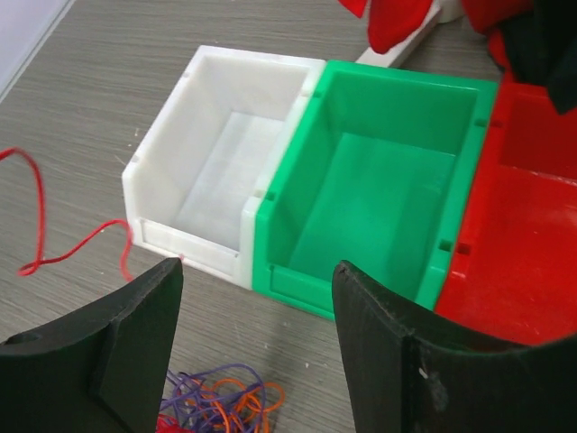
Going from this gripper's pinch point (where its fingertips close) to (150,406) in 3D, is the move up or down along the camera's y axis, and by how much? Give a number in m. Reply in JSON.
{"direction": "down", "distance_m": 0.033}

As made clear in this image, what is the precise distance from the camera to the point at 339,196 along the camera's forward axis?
0.338 metres

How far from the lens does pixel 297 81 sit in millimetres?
323

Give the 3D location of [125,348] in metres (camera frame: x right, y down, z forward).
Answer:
(-0.037, 0.030, 0.086)

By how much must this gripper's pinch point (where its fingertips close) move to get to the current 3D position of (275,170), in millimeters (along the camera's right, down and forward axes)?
(4, -52, 123)

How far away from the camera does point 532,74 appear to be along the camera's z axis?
1.030 ft

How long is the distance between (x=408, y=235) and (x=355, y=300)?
8.41 inches

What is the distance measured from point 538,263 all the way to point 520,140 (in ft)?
0.292

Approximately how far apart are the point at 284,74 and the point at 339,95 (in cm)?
4.8

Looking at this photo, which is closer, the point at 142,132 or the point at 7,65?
the point at 142,132

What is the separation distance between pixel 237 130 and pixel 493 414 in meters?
0.366

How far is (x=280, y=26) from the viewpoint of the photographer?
1.469 ft

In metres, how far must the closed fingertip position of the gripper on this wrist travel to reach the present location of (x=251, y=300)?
0.176

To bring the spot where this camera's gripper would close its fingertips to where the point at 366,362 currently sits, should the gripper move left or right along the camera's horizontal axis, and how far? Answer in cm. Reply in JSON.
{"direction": "right", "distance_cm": 3.3}

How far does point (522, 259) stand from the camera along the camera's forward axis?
289 millimetres

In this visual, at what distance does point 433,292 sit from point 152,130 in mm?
240

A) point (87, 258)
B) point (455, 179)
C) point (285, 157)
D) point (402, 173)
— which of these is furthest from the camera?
point (87, 258)

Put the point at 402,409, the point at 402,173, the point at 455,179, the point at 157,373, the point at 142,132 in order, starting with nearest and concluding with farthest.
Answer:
the point at 402,409, the point at 157,373, the point at 455,179, the point at 402,173, the point at 142,132

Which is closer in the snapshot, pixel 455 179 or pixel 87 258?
pixel 455 179

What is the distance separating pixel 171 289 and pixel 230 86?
0.901 ft

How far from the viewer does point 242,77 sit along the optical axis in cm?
34.6

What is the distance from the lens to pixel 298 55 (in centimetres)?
42.2

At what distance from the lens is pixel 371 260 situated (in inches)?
12.21

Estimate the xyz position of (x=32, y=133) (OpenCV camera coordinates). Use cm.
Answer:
(-31.9, -10.3, 46.2)

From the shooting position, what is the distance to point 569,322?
267 mm

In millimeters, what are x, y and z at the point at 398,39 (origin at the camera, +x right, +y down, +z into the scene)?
(75, -121, 273)

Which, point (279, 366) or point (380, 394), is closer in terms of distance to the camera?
point (380, 394)
